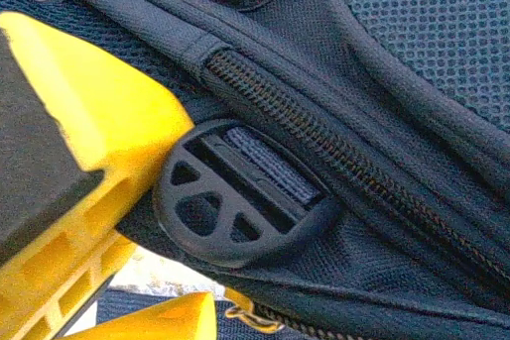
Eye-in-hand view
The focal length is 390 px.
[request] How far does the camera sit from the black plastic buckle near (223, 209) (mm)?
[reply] Roughly 74mm from the viewpoint.
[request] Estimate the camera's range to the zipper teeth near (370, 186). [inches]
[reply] Somewhere near 3.1in.
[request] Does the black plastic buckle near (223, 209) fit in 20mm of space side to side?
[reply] no
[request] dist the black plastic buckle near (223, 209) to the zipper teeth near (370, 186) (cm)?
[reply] The distance is about 3.0cm.
